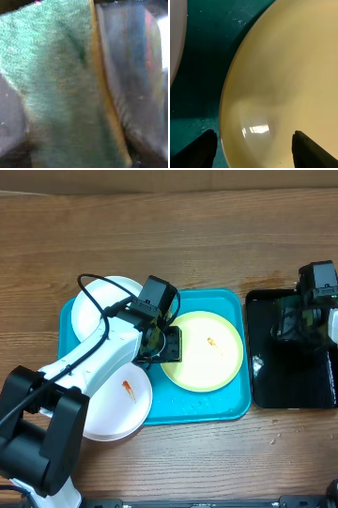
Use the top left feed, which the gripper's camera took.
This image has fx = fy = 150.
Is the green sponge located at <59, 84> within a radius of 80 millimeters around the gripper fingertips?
yep
